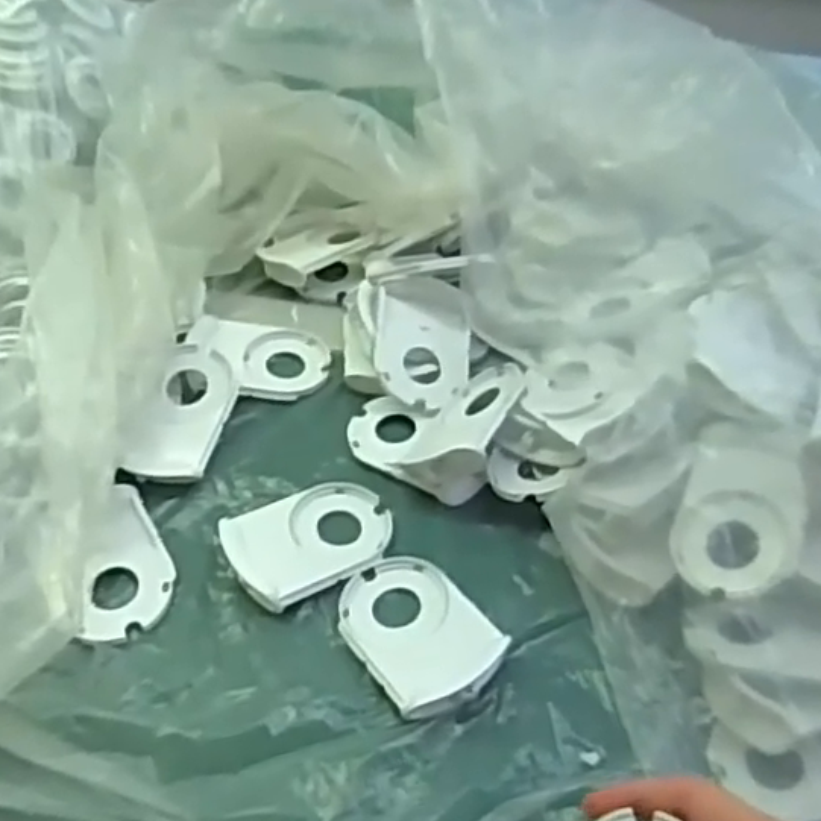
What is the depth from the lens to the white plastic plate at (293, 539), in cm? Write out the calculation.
Edge pixels: (235, 574), (379, 498)
Actual size parallel to the image plane ≈ 8.3 cm
Size in pixels = √((379 − 235)² + (574 − 498)²) = 163 px
Focal length ≈ 950 px
Distance = focal length × actual size / size in pixels = 950 × 8.3 / 163 = 48.4 cm
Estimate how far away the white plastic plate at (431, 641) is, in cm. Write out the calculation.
Edge pixels: (370, 566), (470, 698)
Actual size parallel to the image plane ≈ 7.8 cm
Size in pixels = √((470 − 370)² + (698 − 566)²) = 166 px
Distance = focal length × actual size / size in pixels = 950 × 7.8 / 166 = 44.6 cm
